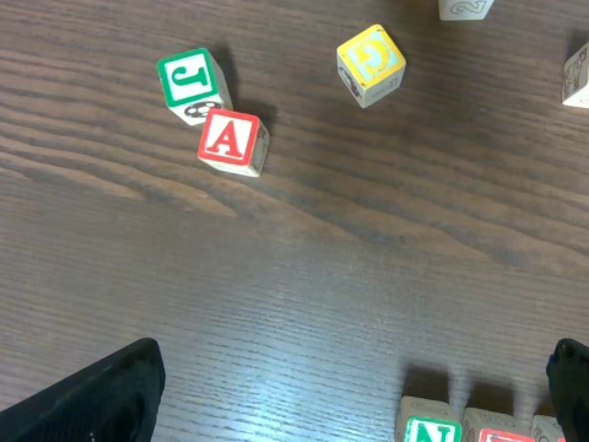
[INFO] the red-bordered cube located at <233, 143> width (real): 0.036 m
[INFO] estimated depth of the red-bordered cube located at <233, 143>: 0.222 m
